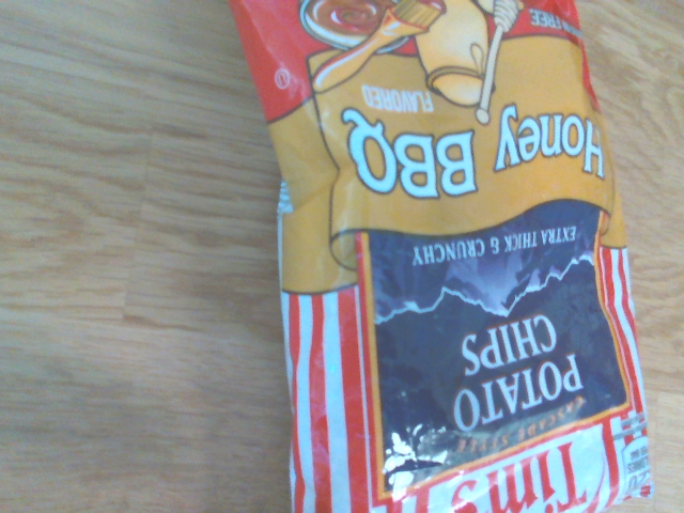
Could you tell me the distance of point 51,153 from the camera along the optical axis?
159mm

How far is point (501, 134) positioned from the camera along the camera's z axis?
15.3 cm

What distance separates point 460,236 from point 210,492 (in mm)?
91

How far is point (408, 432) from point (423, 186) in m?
0.053

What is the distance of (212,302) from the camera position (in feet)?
0.568

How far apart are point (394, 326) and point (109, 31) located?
0.108 metres

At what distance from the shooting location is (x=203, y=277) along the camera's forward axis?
0.567 feet

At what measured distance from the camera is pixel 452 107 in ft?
0.488

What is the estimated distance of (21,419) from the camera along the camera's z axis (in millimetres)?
149

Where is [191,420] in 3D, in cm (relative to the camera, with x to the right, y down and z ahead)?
(-3.8, 4.2, 16.7)

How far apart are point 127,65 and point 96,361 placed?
7.7 cm

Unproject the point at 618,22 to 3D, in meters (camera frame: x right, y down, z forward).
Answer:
(0.108, -0.092, 0.255)

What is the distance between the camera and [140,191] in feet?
0.552

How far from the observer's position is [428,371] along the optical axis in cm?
13.9

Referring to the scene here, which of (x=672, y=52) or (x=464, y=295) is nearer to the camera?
(x=464, y=295)

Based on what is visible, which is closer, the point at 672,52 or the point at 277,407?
the point at 277,407

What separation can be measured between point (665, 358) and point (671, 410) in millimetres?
20

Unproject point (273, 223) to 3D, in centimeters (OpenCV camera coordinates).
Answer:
(-2.0, -1.0, 18.5)

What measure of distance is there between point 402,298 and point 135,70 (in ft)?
0.312

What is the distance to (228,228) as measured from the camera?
17.8cm
